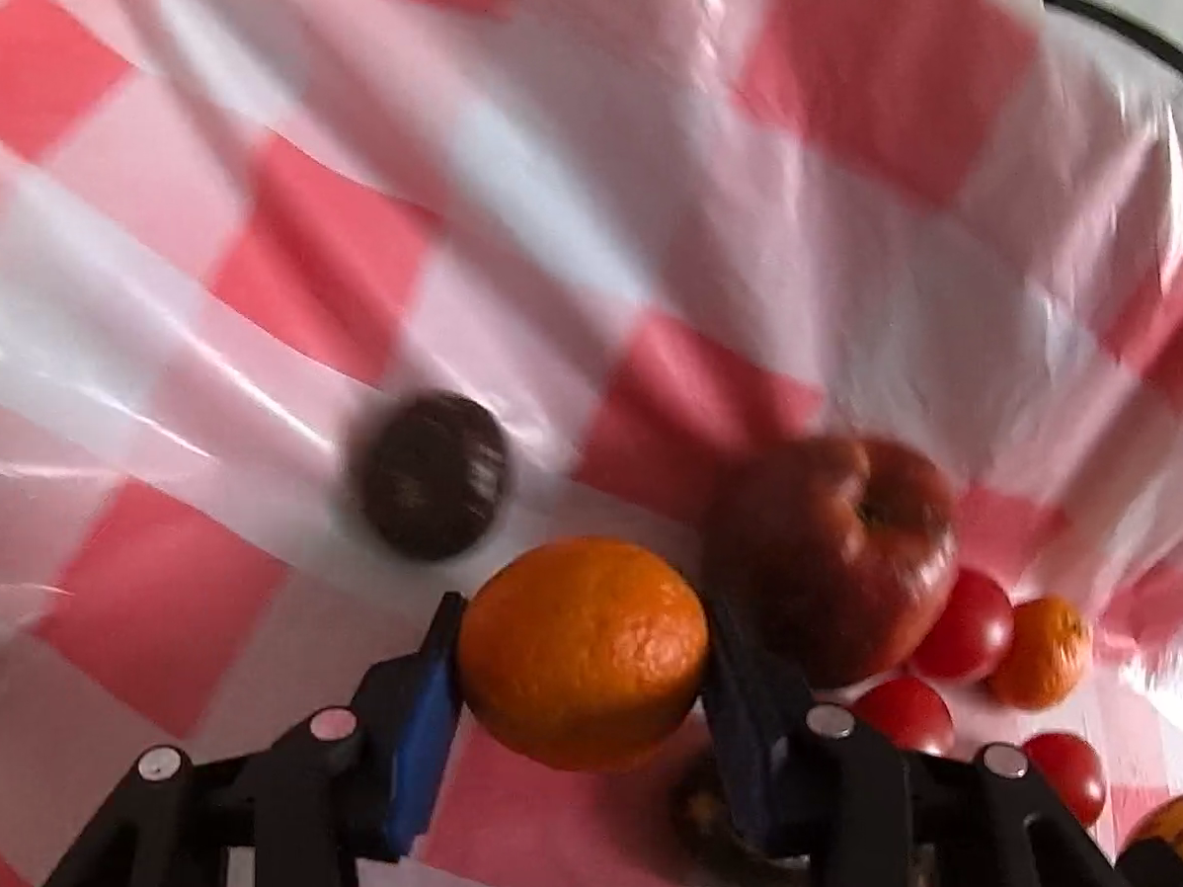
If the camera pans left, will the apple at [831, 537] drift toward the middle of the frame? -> No.
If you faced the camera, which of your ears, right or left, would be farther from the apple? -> Right.
